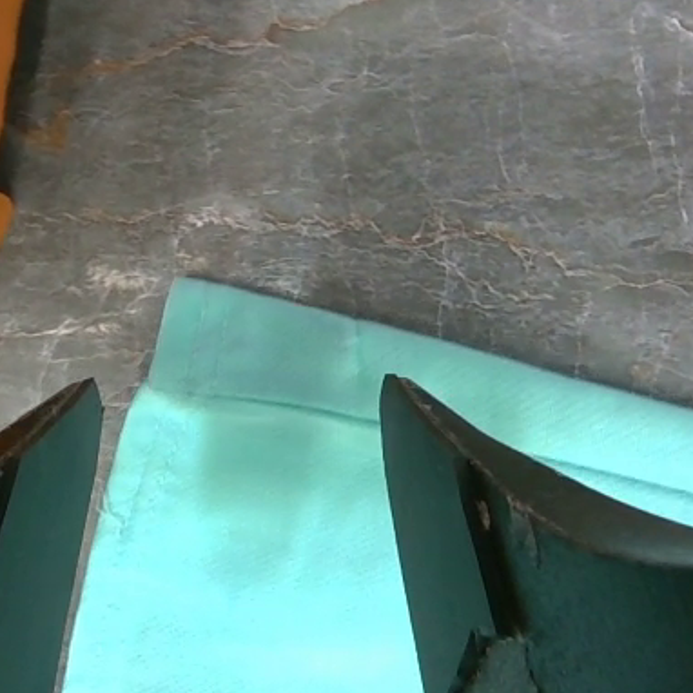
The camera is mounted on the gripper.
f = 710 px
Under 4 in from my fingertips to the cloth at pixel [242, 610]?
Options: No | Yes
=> Yes
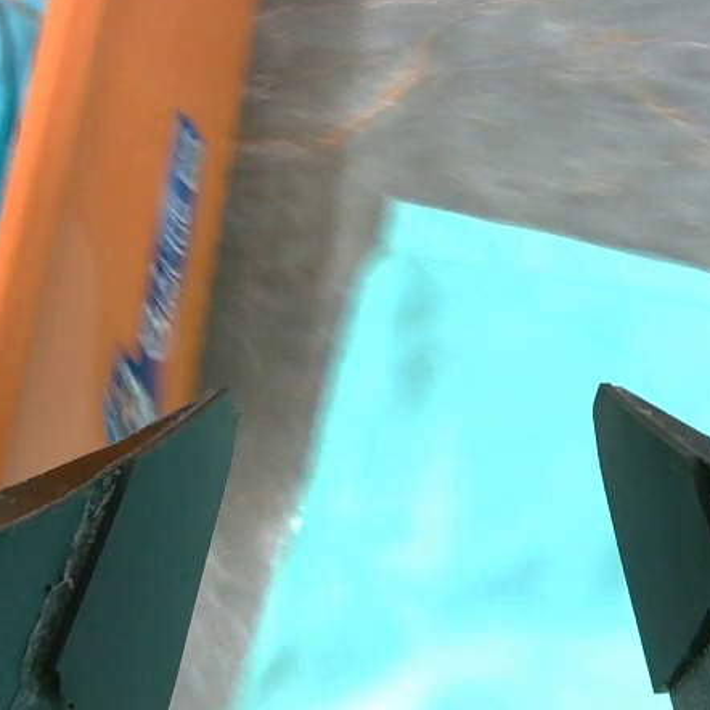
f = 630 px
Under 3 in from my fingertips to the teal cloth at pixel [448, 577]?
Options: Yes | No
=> No
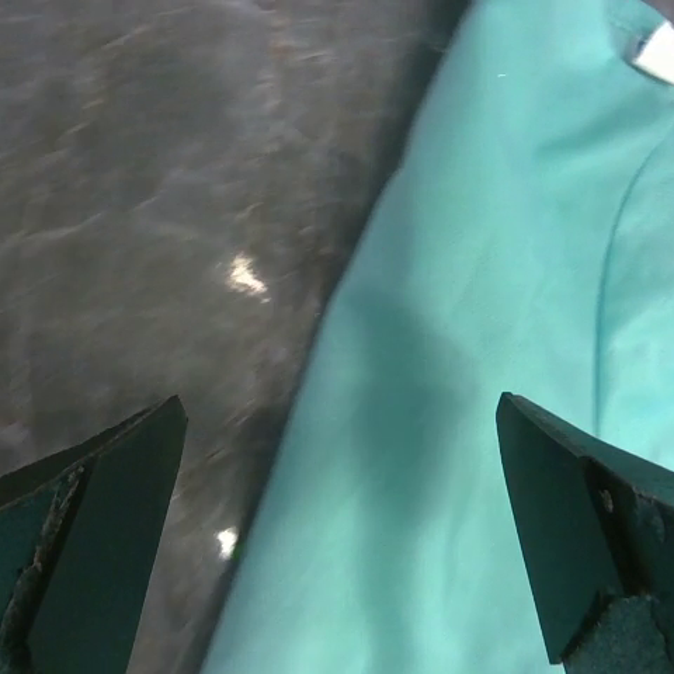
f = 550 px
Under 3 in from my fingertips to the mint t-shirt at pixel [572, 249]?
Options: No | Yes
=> No
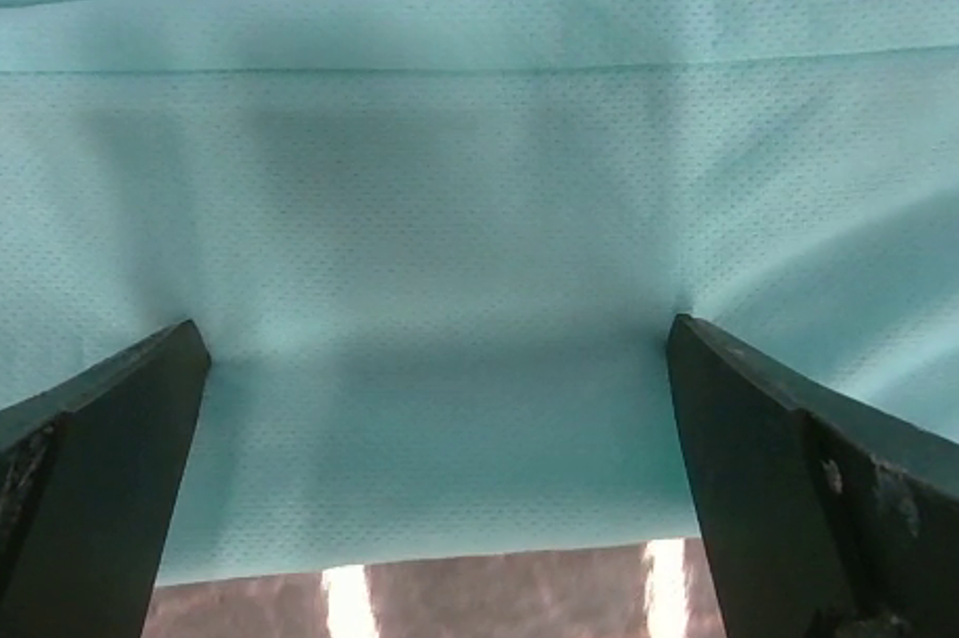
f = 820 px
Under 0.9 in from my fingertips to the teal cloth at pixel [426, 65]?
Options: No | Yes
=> No
